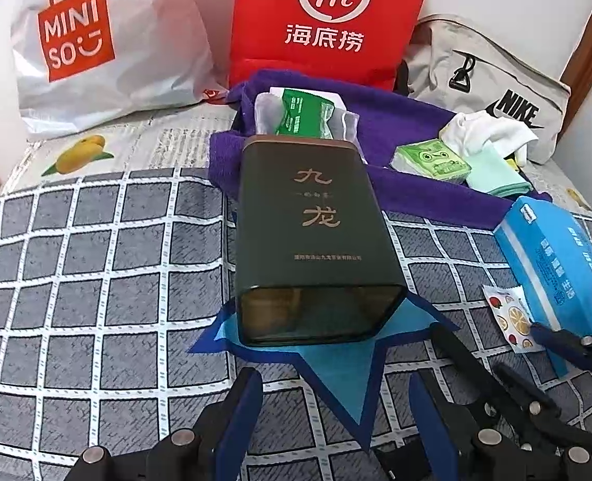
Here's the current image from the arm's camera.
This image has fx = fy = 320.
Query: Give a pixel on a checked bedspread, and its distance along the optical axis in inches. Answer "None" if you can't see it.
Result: x=81, y=296, 6.8 inches
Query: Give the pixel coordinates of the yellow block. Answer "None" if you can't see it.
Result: None
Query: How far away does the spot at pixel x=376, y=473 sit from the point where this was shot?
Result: Around 5.0 inches
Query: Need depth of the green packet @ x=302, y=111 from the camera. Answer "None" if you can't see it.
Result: Around 11.4 inches
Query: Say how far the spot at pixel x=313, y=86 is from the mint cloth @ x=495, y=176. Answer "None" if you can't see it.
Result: Around 9.6 inches
